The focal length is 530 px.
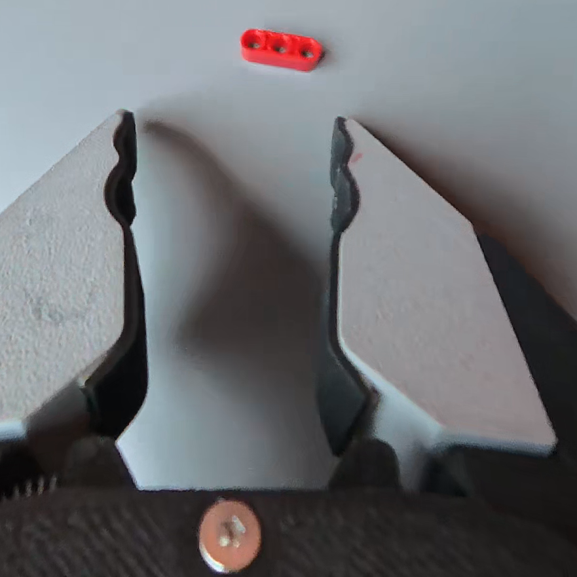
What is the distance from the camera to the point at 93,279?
8.1 cm

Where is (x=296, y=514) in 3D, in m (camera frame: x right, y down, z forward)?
(0.000, 0.020, 0.058)

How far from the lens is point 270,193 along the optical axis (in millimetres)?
150

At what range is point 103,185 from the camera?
0.097 metres

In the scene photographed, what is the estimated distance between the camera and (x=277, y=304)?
15.2 cm

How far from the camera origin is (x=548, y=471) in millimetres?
68

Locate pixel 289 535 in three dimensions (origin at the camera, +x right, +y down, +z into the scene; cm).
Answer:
(-0.1, 2.2, 5.7)

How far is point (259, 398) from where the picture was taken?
15.3 cm

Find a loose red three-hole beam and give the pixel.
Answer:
[281,47]

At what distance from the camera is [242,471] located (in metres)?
0.153

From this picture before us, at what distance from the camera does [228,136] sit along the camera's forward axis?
5.84 inches
